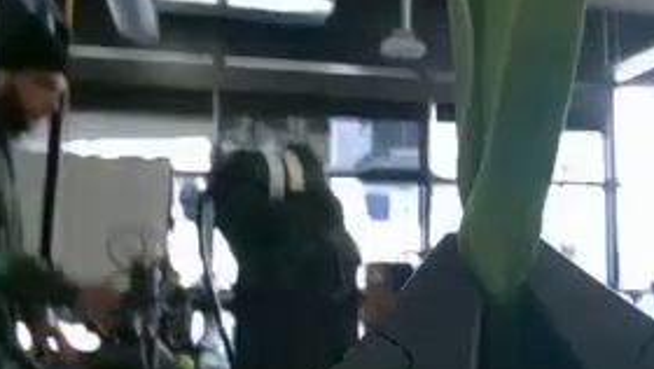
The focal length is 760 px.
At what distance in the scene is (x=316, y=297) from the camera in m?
0.524

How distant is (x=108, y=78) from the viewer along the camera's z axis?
459.5 cm

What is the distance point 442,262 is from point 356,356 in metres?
0.025

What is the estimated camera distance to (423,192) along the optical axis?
444.1 cm

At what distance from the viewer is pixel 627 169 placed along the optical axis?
4316mm

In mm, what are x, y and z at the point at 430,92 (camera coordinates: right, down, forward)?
(627, -552, 4458)

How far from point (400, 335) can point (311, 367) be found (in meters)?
0.454

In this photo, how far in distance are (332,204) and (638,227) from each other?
13.652 ft

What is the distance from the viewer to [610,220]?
432.5 cm

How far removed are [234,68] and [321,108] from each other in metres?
0.559

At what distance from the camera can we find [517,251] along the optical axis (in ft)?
0.289

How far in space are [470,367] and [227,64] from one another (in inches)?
180.60

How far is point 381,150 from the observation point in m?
4.516

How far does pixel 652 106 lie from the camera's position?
431.2 cm

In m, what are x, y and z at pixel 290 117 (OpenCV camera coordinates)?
(-0.198, -0.398, 4.541)

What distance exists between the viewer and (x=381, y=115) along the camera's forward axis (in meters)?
4.522

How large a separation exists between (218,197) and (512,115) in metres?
0.478

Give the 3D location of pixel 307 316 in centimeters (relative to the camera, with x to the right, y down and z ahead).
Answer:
(-1.1, 8.8, 52.1)
